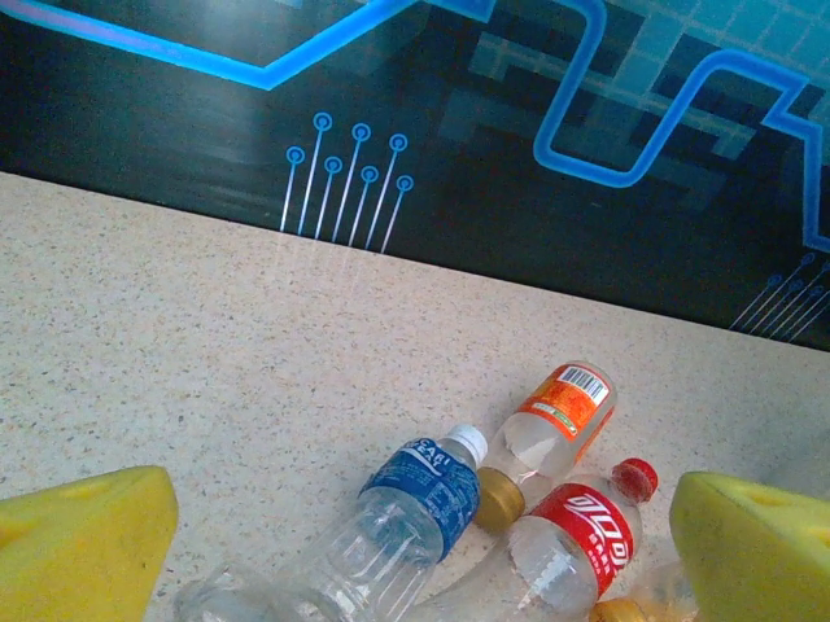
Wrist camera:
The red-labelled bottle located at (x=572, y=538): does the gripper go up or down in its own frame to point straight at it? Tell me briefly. The gripper should go down.
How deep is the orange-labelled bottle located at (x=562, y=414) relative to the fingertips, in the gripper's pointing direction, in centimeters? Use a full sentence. Along the tool axis, the orange-labelled bottle located at (x=562, y=414) sits beyond the tool tip by 22.6 centimeters.
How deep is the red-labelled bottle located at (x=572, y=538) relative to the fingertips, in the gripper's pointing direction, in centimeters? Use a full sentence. Along the tool axis, the red-labelled bottle located at (x=572, y=538) sits beyond the tool tip by 13.1 centimeters.
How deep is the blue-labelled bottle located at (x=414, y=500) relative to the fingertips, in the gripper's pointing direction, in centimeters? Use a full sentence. Along the tool axis, the blue-labelled bottle located at (x=414, y=500) sits beyond the tool tip by 12.9 centimeters.
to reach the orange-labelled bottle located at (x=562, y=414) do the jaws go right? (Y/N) Y
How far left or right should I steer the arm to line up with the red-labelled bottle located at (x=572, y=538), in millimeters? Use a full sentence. The left/right gap between the gripper fingers and the red-labelled bottle located at (x=572, y=538) measures 87 millimeters to the right.
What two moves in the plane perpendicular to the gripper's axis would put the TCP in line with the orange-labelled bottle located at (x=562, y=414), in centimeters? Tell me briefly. It's 10.1 centimeters to the right and 16.0 centimeters down.
